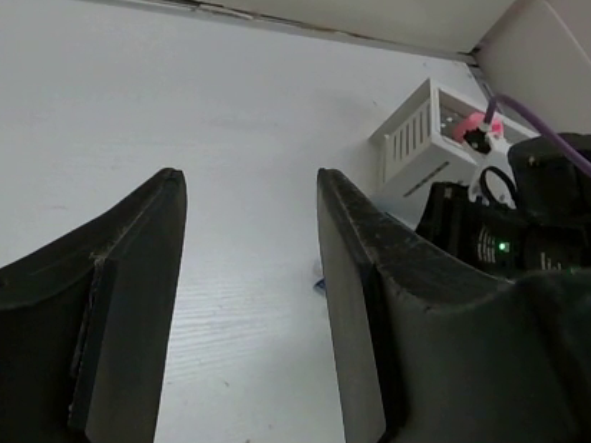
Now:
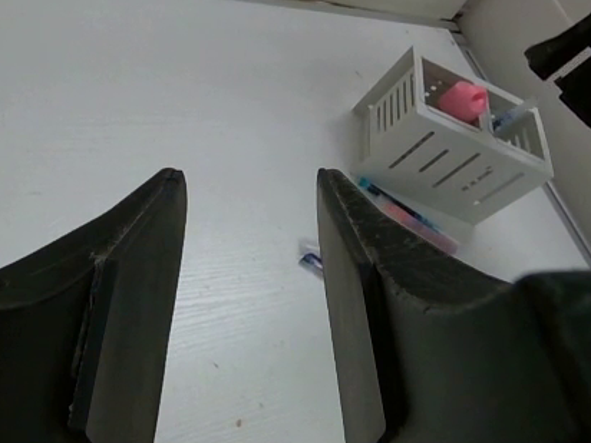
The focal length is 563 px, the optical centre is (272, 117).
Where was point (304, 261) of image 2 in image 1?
[318, 287]
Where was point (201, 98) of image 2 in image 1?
[220, 121]
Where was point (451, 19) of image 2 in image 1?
[468, 53]
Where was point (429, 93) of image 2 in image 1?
[445, 124]
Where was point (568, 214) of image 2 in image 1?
hidden
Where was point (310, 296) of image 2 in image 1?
[321, 319]
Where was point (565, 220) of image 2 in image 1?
hidden
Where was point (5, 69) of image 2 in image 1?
[33, 87]
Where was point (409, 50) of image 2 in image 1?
[426, 82]
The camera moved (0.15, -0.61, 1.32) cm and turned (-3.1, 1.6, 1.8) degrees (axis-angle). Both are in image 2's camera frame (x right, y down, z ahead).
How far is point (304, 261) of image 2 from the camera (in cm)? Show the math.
Match in image 1: (318, 287)
Lens distortion: small
With the camera's turn undone = (318, 287) rotated by (3.1, -1.6, -1.8) degrees = (306, 253)
Shift in y = 253 - 261 = -8 px, too small to triangulate
Depth by eye ≈ 55.7 cm
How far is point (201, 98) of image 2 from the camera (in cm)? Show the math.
Match in image 1: (220, 121)
Lens distortion: small
With the camera's turn undone = (220, 121) rotated by (3.1, -1.6, -1.8) degrees = (204, 92)
Shift in y = 92 - 98 = -6 px, too small to triangulate
Depth by eye ≈ 62.4 cm
